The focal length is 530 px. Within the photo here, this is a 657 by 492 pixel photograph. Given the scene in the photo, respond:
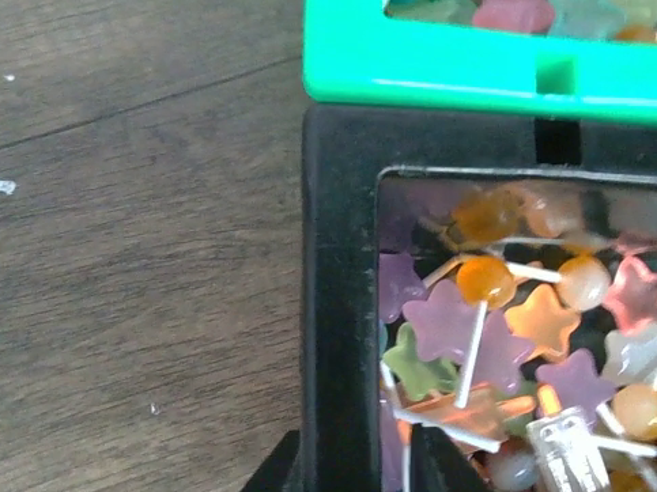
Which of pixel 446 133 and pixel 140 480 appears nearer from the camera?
pixel 446 133

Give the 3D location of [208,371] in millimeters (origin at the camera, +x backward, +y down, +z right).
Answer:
(-141, 33, -31)

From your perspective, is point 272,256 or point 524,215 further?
point 272,256

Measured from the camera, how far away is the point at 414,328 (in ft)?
0.407

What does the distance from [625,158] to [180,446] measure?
0.121 metres

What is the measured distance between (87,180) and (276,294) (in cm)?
5.8

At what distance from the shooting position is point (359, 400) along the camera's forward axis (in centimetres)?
6.7

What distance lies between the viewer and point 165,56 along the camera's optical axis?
0.151 meters

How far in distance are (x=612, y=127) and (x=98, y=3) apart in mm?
139

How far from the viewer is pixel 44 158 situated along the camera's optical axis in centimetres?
14.5

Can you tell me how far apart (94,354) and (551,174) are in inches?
4.68

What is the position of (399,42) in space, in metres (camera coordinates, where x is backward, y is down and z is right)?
(-0.071, -0.027, 0.009)

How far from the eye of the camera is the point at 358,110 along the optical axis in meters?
0.071

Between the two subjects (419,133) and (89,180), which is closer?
(419,133)

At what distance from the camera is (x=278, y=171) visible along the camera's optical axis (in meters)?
0.149

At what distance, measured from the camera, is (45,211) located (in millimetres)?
143

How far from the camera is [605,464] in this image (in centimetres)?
13.1

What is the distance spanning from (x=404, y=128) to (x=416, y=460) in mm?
52

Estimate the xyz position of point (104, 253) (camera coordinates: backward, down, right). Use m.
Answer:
(-0.143, 0.002, -0.058)

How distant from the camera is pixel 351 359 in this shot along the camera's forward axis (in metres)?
0.067

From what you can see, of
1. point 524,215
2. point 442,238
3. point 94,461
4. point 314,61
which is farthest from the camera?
point 94,461

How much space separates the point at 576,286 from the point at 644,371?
0.031 metres

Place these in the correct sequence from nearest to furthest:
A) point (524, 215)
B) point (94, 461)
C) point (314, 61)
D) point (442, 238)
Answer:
point (314, 61)
point (524, 215)
point (442, 238)
point (94, 461)
